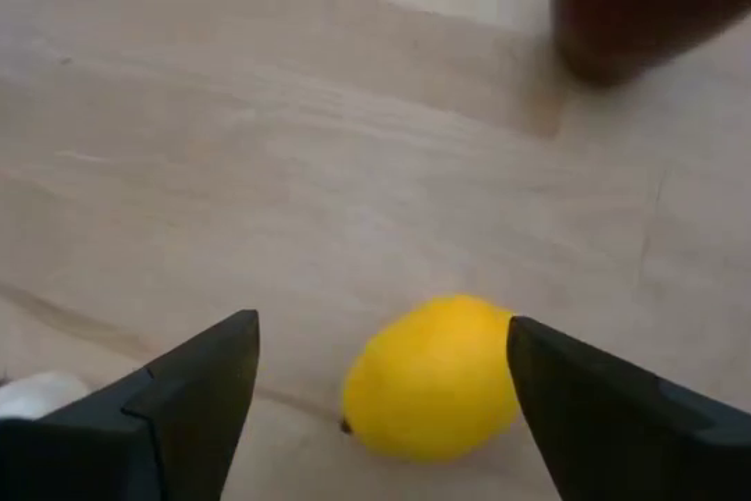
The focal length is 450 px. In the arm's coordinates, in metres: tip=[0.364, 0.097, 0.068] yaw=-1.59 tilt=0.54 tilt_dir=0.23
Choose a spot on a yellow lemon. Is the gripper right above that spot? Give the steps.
Yellow lemon: pixel (434, 376)
Going straight down, the gripper lands at: (396, 328)
Error right in the picture ~ 0.012 m
Error up in the picture ~ -0.015 m
Picture right, in the arm's axes = (cos(yaw), sin(yaw)) = (cos(-1.59), sin(-1.59)) = (-0.019, -1.000)
Picture up, in the arm's axes = (-sin(yaw), cos(yaw)) = (1.000, -0.019)
Move = error right * picture right + error up * picture up = 0.012 * (-0.019, -1.000) + (-0.015) * (1.000, -0.019) = (-0.015, -0.012) m
Goal = tip + move = (0.364, 0.097) + (-0.015, -0.012) = (0.349, 0.085) m
Length of the move = sqrt((-0.015)**2 + (-0.012)**2) = 0.019 m
Lined up (within 0.02 m)? 0.019 < 0.02, so yes
